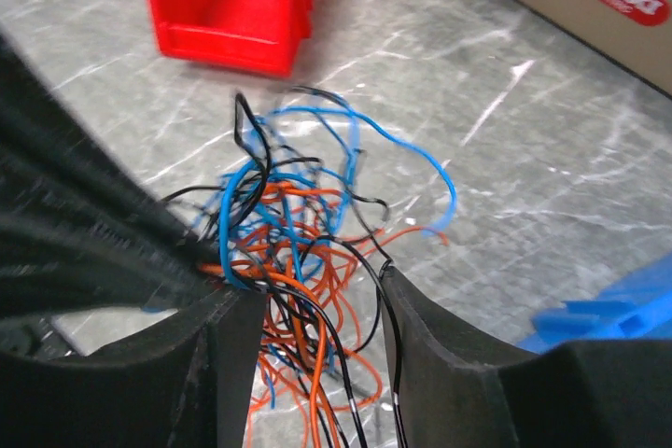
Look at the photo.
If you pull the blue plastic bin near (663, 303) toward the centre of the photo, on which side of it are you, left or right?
Left
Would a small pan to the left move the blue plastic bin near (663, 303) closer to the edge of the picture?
Yes
